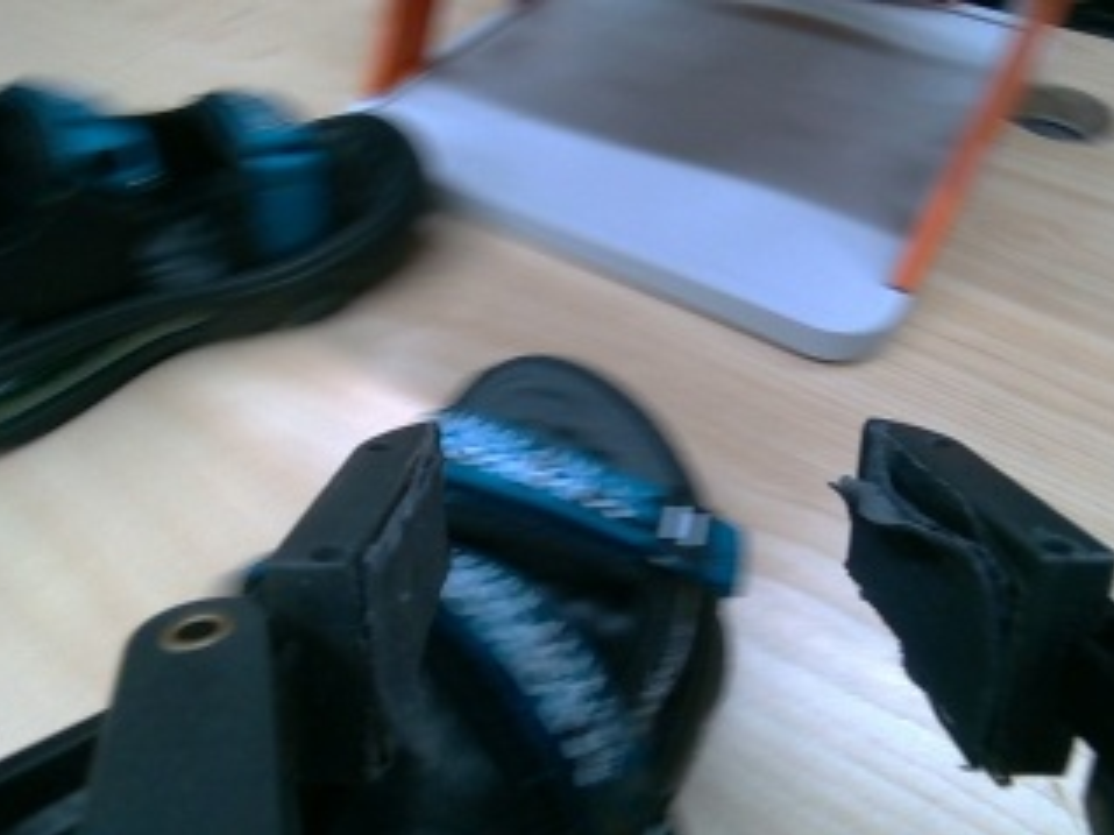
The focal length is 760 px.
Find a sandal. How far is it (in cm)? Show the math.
Location: (183, 228)
Opposite edges: (67, 100), (165, 354)
Size in pixels = √((165 - 67)² + (354 - 100)²) = 272 px
Actual size ≈ 7.7 cm
Depth = focal length × actual size / size in pixels = 760 × 7.7 / 272 = 21.5 cm
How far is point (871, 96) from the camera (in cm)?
33.1
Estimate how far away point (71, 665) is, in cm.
18.9
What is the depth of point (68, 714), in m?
0.181
